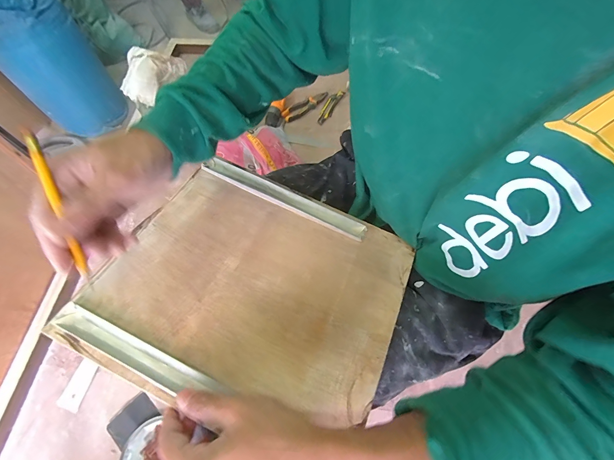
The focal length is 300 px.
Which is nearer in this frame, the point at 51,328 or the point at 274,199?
the point at 51,328

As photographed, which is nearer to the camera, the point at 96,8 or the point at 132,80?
the point at 132,80

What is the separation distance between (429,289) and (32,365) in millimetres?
871

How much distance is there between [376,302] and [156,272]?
9.94 inches

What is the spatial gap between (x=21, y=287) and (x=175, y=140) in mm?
675

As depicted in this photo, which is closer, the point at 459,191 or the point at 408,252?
the point at 459,191

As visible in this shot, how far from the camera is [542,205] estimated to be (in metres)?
0.219

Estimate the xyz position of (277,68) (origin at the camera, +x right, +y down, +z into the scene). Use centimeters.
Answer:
(-3.6, -19.8, 36.4)

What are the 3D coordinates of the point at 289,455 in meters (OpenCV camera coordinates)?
(-0.012, 0.148, 0.194)

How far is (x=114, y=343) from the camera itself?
0.284 metres

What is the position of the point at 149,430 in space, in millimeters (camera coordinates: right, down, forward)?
(-337, 432, 632)

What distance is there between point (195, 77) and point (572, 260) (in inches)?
14.31

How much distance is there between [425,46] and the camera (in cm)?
24.1

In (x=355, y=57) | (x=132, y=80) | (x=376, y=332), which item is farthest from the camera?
(x=132, y=80)

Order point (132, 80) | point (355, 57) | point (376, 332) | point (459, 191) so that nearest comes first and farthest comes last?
point (459, 191)
point (355, 57)
point (376, 332)
point (132, 80)

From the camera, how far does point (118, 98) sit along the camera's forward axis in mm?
1536

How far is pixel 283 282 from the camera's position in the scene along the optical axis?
34.5 centimetres

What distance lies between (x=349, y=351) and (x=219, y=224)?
0.214 metres

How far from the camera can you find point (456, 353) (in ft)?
1.172

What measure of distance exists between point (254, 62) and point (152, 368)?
34.4cm

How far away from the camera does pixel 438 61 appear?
23.8 cm

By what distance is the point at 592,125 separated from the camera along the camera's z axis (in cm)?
17.1

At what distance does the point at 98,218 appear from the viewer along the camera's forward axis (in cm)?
23.2
